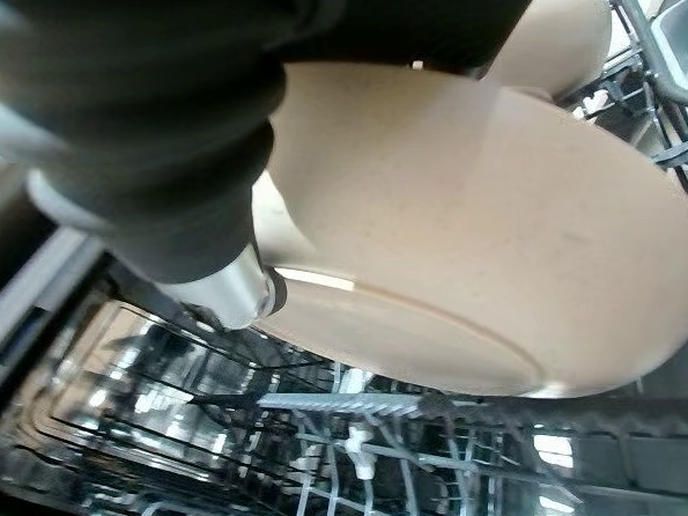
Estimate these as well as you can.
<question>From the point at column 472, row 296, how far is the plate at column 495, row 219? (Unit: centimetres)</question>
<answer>~2.1 cm.</answer>
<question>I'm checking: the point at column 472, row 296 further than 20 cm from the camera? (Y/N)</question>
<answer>N.</answer>
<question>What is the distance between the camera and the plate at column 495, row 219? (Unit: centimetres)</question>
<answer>~8.3 cm.</answer>
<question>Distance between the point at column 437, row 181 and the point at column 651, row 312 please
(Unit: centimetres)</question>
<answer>~6.7 cm.</answer>
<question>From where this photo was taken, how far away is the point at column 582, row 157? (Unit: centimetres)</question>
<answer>~7.9 cm.</answer>
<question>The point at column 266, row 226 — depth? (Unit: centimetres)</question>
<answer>~9.5 cm.</answer>
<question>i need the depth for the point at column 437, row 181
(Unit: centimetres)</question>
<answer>~8.1 cm.</answer>
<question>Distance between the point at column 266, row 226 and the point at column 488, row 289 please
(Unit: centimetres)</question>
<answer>~6.0 cm.</answer>
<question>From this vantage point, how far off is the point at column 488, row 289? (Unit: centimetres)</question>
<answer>~8.9 cm.</answer>
